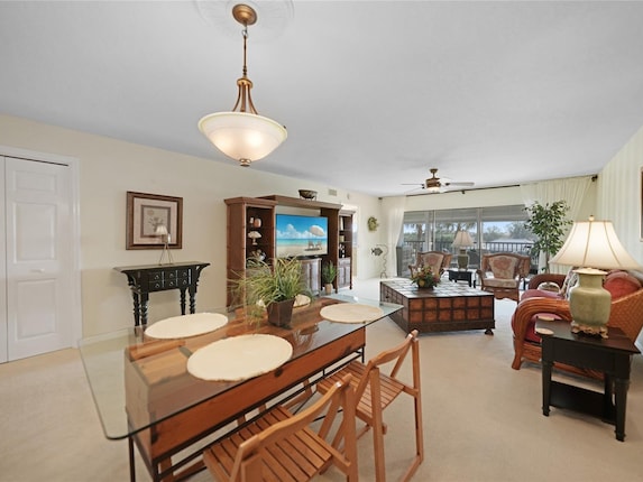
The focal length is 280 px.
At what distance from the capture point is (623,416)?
1.61 meters

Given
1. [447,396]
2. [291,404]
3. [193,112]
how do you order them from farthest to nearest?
[193,112]
[447,396]
[291,404]

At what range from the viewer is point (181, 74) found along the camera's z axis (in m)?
1.98

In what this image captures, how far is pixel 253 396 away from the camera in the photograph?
127cm

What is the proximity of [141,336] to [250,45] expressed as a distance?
5.76 ft

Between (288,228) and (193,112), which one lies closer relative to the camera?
(193,112)

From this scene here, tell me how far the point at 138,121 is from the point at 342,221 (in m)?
4.38

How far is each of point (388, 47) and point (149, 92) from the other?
1814 mm

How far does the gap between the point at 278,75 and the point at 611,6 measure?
1.80 meters

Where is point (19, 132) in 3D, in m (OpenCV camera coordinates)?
(-2.82, -1.02, 2.77)

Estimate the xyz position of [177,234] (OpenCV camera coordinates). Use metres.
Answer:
(-1.87, -0.08, 3.80)

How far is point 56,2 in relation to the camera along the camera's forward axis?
142cm

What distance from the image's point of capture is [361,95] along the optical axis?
2.20 metres

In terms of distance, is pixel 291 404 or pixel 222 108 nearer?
pixel 291 404

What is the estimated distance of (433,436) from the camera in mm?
1709

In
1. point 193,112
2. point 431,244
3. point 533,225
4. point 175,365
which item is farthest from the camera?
point 431,244

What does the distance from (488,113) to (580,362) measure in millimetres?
2056

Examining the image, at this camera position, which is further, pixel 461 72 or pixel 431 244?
pixel 431 244

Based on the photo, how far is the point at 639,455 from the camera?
151cm

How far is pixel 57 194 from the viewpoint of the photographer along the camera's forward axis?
300 centimetres

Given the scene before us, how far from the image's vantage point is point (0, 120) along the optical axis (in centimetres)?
268

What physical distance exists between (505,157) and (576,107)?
4.89 feet

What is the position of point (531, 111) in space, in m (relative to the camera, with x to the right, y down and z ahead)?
(1.84, -1.13, 2.40)
